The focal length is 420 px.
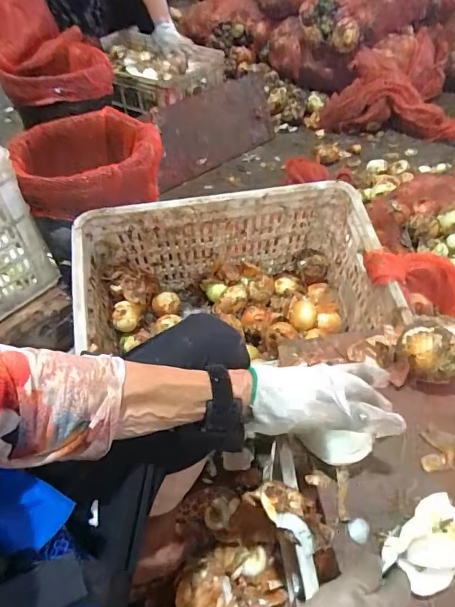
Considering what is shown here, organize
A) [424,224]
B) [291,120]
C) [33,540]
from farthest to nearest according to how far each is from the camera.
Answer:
[291,120], [424,224], [33,540]

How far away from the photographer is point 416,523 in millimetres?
404

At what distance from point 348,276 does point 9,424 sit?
0.712 metres

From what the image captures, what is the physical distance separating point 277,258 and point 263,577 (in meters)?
0.642

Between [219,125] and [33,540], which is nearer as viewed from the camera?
[33,540]

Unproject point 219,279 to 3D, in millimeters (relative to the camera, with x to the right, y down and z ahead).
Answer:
(-17, -49, 945)

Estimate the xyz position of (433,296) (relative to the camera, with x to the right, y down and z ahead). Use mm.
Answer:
(395, -9, 794)

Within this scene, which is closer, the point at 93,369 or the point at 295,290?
the point at 93,369

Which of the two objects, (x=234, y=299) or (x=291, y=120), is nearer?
(x=234, y=299)

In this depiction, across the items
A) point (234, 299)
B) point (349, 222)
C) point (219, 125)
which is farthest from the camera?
point (219, 125)

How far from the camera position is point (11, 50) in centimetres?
129.5

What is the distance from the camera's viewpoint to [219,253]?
91.8 cm

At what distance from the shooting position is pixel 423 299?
31.72 inches

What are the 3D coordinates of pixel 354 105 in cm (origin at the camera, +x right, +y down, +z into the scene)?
(50.4, -77.1, 170.2)

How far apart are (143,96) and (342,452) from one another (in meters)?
1.448

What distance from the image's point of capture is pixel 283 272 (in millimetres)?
1018

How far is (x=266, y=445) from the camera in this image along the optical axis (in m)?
0.778

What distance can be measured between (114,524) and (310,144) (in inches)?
62.68

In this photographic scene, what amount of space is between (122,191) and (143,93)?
2.593 ft

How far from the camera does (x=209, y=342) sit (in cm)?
49.3

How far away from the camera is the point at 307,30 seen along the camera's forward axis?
1890 millimetres

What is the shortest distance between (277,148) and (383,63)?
577 millimetres

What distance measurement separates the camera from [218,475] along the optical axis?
75.8cm
